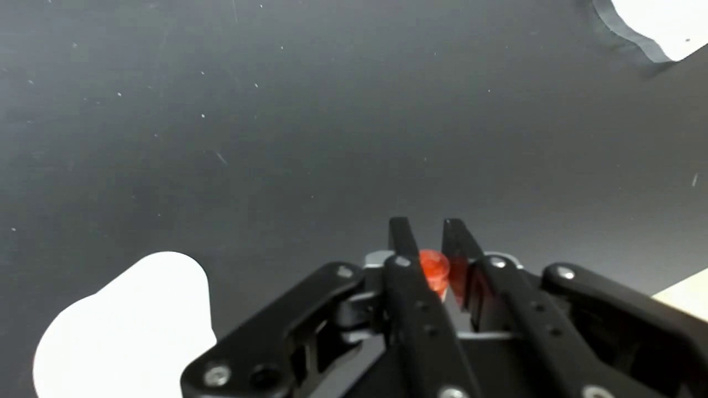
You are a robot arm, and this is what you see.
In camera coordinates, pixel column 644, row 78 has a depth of 40.1 cm.
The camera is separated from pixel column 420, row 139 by 35.2 cm.
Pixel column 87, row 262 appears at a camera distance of 30.2 cm.
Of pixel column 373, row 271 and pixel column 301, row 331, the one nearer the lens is pixel column 301, row 331.
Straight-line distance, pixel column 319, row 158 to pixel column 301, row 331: 24.4 cm.
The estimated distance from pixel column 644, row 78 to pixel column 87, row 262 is 52.2 cm.
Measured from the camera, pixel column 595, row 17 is 37.3 cm away.
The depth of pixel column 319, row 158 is 33.2 cm.
